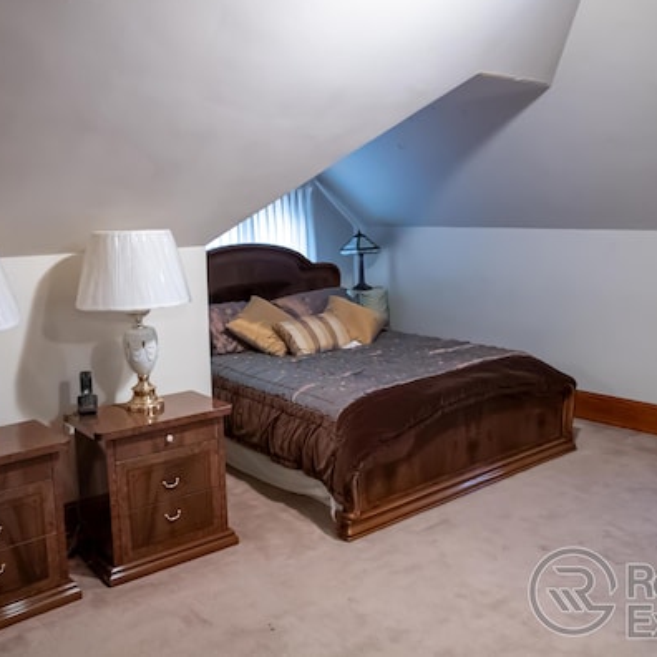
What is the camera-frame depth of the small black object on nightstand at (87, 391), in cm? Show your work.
Edge pixels: (87, 370), (87, 415)
True span across the line of sight ≈ 18.5 cm
Span in the image = 415 - 370 = 45 px
Focal length ≈ 720 px
Depth = focal length · true span / span in the image = 720 · 18.5 / 45 = 296.0 cm
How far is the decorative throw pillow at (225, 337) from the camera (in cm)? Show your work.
Edge pixels: (227, 301), (227, 354)
True span across the line of sight ≈ 31.9 cm
Span in the image = 354 - 301 = 53 px
Depth = focal length · true span / span in the image = 720 · 31.9 / 53 = 433.4 cm
